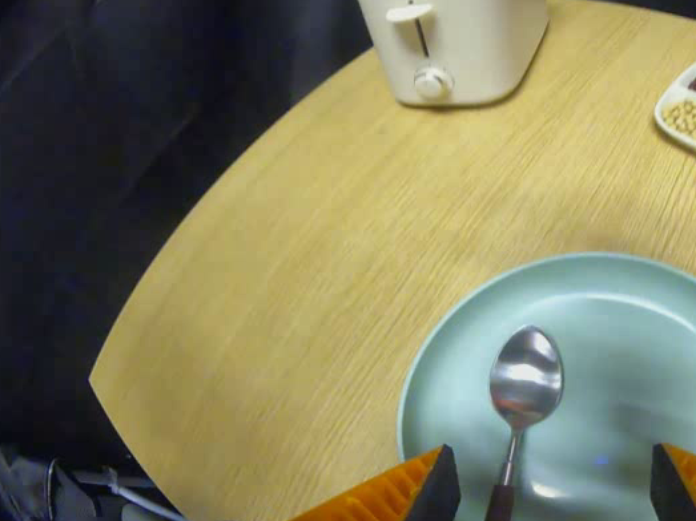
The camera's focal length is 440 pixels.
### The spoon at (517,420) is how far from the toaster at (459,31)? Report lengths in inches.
The direct distance between the toaster at (459,31) and the spoon at (517,420) works out to 13.2 in.

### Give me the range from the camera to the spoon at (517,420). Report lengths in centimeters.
The z-distance from the camera to the spoon at (517,420) is 20.6 cm.

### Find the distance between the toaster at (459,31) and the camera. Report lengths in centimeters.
The toaster at (459,31) has a depth from the camera of 31.2 cm.

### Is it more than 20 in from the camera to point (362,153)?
no

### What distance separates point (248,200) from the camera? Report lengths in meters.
In camera coordinates, point (248,200) has a depth of 0.459 m.

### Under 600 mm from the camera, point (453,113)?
yes

